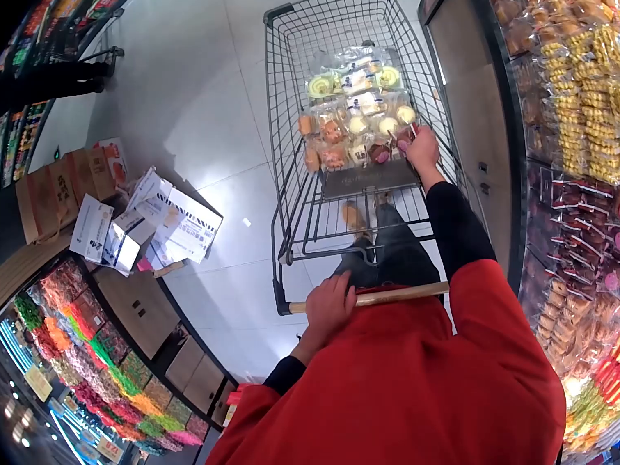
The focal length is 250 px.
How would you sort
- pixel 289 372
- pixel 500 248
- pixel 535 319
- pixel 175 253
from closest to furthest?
pixel 289 372
pixel 535 319
pixel 500 248
pixel 175 253

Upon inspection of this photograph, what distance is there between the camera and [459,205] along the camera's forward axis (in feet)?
1.230

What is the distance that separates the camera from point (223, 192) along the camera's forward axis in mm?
1621

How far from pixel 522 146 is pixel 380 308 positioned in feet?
1.993

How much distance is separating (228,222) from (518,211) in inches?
64.33

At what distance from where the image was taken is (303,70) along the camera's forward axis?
792 millimetres

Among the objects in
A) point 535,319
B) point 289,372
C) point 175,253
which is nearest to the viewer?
point 289,372

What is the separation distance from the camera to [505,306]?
22.4 cm

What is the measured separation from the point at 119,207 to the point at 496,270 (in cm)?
203.7

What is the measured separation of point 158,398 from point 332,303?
206.0 cm

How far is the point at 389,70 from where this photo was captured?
70.7 cm

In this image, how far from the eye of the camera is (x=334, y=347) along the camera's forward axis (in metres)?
0.419

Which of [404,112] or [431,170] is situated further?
[404,112]

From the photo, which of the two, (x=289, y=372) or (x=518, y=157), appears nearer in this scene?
(x=289, y=372)

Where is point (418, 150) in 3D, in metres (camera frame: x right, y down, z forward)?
(0.240, -0.188, 0.513)

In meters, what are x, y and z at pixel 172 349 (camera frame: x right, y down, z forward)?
(-1.375, 1.095, 2.002)

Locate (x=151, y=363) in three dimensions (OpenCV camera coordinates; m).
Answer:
(-1.518, 1.166, 1.773)

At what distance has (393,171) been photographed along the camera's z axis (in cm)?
72.7

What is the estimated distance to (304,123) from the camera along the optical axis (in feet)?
2.531

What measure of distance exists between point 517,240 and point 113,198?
89.20 inches

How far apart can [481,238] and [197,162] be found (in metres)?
1.710

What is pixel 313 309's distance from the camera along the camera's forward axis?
0.529 metres

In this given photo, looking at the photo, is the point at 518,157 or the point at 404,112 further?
the point at 404,112
